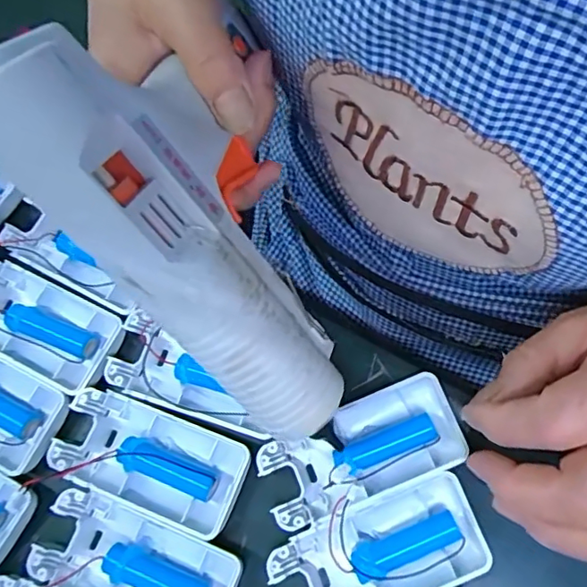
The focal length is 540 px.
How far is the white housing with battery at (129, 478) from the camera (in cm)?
26.3
